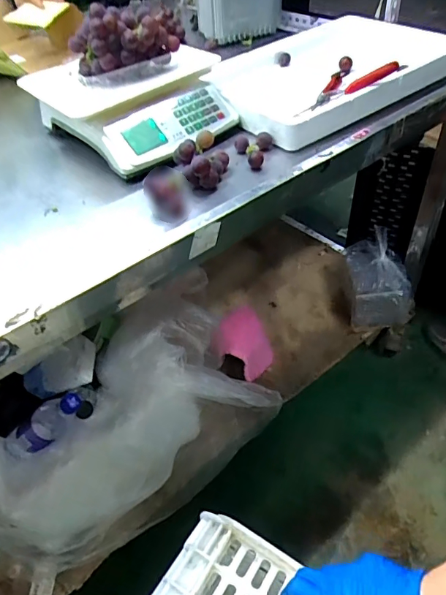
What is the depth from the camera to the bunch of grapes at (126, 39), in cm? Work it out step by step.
Edge pixels: (69, 47), (176, 15)
Real span parallel to the image plane ≈ 19.0 cm
Span in the image = sqrt((176 - 69)^2 + (47 - 15)^2) = 112 px
Focal length ≈ 450 px
Distance from the camera = focal length * real span / span in the image = 450 * 19.0 / 112 = 76.3 cm
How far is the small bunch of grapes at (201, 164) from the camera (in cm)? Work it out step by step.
Edge pixels: (181, 143), (216, 189)
Real span parallel to the image plane ≈ 8.6 cm
Span in the image = sqrt((216 - 181)^2 + (189 - 143)^2) = 58 px
Distance from the camera = focal length * real span / span in the image = 450 * 8.6 / 58 = 66.7 cm
